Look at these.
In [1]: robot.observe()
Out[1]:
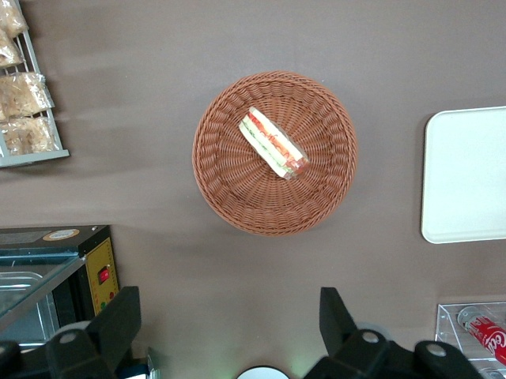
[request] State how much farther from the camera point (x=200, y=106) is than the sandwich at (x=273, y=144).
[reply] About 9 cm
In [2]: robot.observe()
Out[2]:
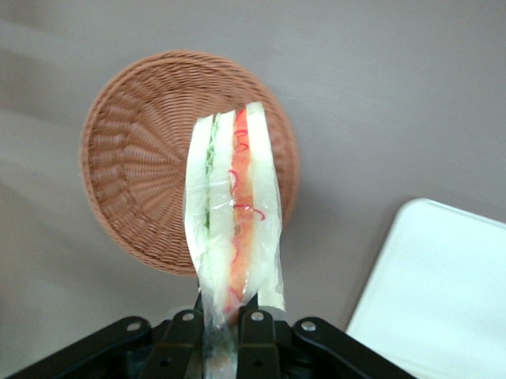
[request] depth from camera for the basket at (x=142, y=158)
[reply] About 45 cm
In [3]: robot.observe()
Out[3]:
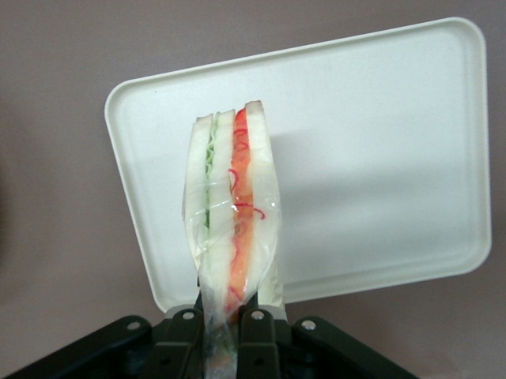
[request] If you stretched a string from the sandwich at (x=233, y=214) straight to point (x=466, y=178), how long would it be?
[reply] About 30 cm
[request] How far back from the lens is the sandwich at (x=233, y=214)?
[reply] About 15 cm
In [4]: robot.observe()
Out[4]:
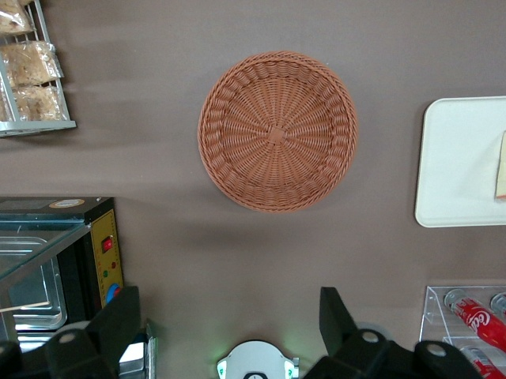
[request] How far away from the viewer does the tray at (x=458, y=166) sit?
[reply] About 63 cm
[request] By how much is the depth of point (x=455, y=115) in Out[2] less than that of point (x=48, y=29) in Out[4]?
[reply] 18 cm
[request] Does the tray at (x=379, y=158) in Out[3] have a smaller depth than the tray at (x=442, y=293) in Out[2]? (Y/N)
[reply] Y
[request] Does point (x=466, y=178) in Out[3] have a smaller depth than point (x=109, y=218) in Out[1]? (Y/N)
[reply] Y
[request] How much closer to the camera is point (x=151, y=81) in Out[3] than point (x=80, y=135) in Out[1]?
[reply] 29 cm
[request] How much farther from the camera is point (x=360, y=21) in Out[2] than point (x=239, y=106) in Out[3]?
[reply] 7 cm
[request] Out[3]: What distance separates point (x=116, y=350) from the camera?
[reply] About 10 cm
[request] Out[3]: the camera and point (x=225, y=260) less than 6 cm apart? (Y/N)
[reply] N
